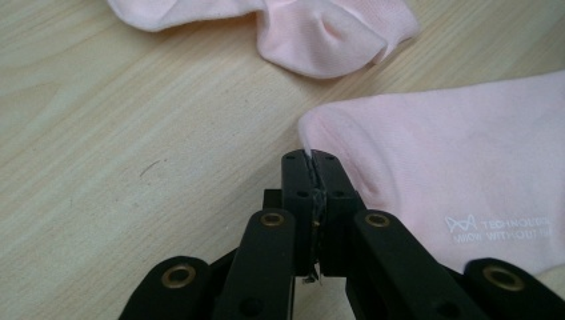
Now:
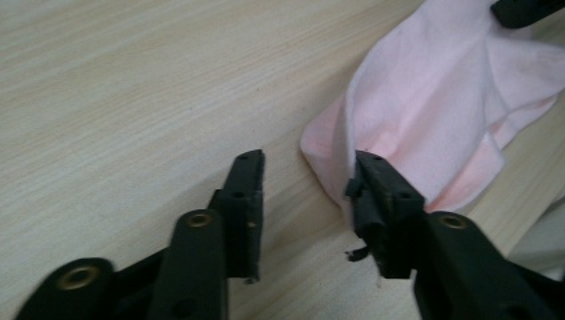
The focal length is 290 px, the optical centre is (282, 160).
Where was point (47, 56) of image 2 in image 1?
[54, 184]
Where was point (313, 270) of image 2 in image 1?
out of view
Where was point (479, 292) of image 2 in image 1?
on the gripper
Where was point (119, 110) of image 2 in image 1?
[144, 241]
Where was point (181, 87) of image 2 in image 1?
[210, 196]
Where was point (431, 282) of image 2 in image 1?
on the gripper
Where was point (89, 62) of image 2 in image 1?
[101, 181]
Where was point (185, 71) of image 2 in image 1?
[211, 173]
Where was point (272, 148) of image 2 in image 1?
hidden
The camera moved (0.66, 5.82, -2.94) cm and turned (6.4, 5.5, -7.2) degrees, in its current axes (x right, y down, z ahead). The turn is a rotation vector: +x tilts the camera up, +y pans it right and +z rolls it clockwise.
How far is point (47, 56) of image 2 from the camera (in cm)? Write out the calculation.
In image 1: (54, 184)
Lens distortion: small
Corrected for the turn = (54, 184) rotated by (-6.4, -5.5, 7.2) degrees = (-1, 187)
Shift in y = 187 - 56 = 131 px
Pixels from centre = 187 - 160 = 27 px
Depth = (focal length * move down - pixels from centre * move ahead) / shift = (290 * 5.82 - 27 * (-2.94)) / 131 = (1687.8 - (-79.38)) / 131 = 1767.18 / 131 = 13.5 cm
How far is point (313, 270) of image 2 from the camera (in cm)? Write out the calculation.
In image 1: out of view, so can't triangulate
Estimated depth ≈ 11.8 cm
